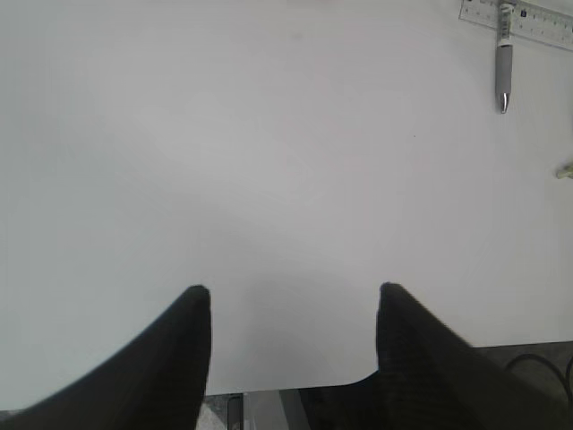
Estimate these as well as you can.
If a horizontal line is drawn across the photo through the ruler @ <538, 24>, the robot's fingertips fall below it.
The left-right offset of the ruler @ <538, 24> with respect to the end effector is 20.9cm to the right.
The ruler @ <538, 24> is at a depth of 37.7cm.
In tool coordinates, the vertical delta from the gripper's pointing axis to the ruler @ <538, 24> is 7.7cm up.
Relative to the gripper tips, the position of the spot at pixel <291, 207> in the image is higher.
